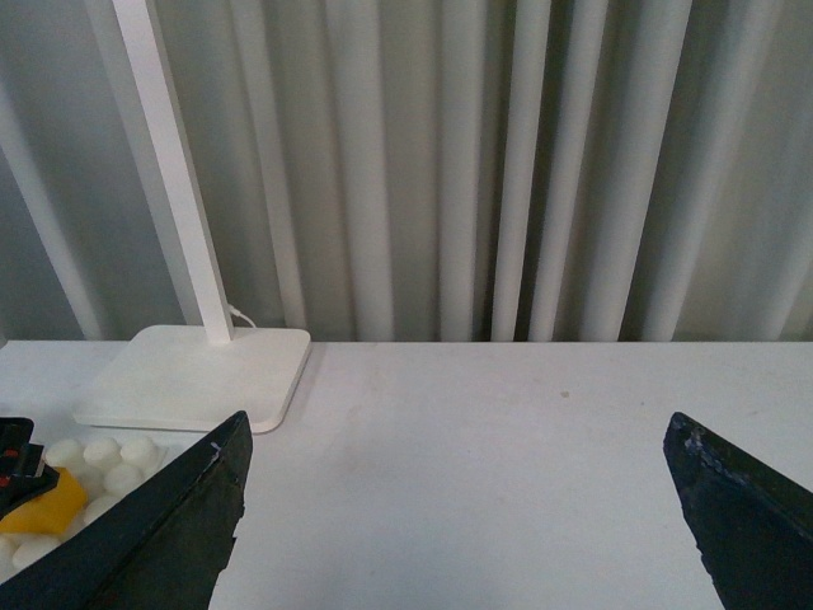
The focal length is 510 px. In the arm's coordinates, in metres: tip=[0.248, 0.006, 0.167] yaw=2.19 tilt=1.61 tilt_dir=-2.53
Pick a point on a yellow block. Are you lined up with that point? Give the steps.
Yellow block: at (48, 514)
Spot straight below the gripper: below the image
Gap right in the image ≈ -0.260 m
Gap up in the image ≈ 0.161 m
Image right, in the arm's axes = (cos(yaw), sin(yaw)) = (cos(2.19), sin(2.19)) = (-0.580, 0.814)
Image up, in the arm's axes = (-sin(yaw), cos(yaw)) = (-0.814, -0.580)
Move = gap right × image right + gap up × image up = -0.260 × (-0.580, 0.814) + 0.161 × (-0.814, -0.580) = (0.020, -0.305) m
New position = tip + move = (0.248, 0.006) + (0.020, -0.305) = (0.268, -0.299) m
Length of the move = √(0.020² + (-0.305)²) = 0.306 m
Lined up (within 0.02 m)? 0.306 ≥ 0.02, so no
